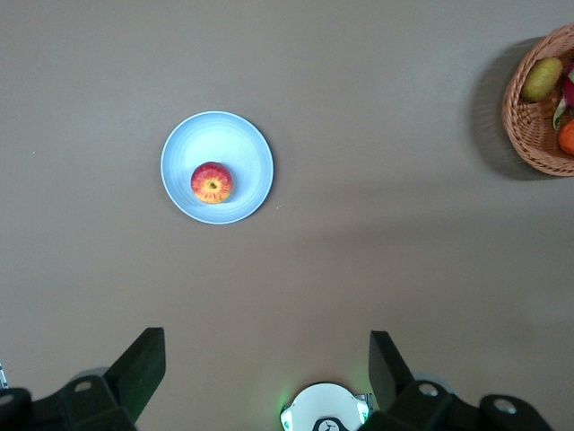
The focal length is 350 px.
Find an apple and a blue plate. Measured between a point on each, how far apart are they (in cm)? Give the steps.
Apple: at (212, 181), depth: about 58.1 cm
Blue plate: at (224, 138), depth: about 62.3 cm
Offset across the image: about 8.3 cm
Depth offset = 62.3 - 58.1 = 4.2 cm
Total distance = sqrt(offset across the image^2 + depth offset^2) = sqrt(8.3^2 + 4.2^2) = 9.3 cm
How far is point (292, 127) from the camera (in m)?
0.629
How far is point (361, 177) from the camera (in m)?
0.651
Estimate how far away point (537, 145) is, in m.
0.631
